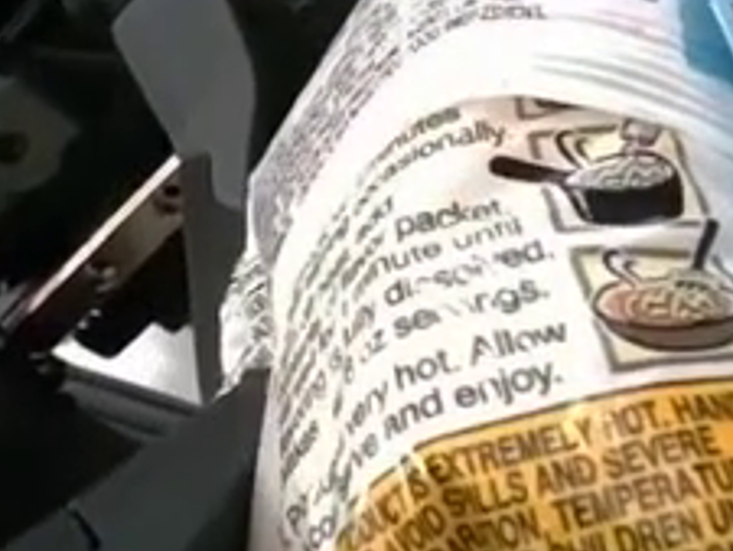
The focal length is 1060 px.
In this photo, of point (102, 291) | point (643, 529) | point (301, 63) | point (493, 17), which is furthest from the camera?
point (102, 291)

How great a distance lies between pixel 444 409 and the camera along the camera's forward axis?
66 millimetres

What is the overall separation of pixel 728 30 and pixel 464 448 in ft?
0.13

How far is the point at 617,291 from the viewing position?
6.8 cm

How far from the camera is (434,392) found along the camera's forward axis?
68 mm

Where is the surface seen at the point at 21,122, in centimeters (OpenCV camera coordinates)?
(-6.1, -2.7, 18.9)

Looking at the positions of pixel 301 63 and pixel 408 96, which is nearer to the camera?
pixel 408 96

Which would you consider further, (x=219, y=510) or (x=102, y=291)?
(x=102, y=291)

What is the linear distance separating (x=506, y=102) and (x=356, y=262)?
0.053 feet

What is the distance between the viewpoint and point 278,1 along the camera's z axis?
0.476 feet

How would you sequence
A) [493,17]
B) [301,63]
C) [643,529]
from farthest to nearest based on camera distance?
[301,63]
[493,17]
[643,529]

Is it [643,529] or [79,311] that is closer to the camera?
[643,529]

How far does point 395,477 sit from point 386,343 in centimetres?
1.0

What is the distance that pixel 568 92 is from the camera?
77 millimetres

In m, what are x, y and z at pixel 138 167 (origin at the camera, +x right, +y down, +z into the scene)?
(-0.041, -0.019, 0.193)

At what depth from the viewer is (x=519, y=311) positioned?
0.07m

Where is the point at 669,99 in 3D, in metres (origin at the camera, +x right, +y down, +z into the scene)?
(0.022, -0.013, 0.076)

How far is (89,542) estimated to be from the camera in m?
0.07

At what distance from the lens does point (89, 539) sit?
0.07 m

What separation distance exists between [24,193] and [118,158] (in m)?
0.02

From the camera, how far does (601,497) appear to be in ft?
0.20
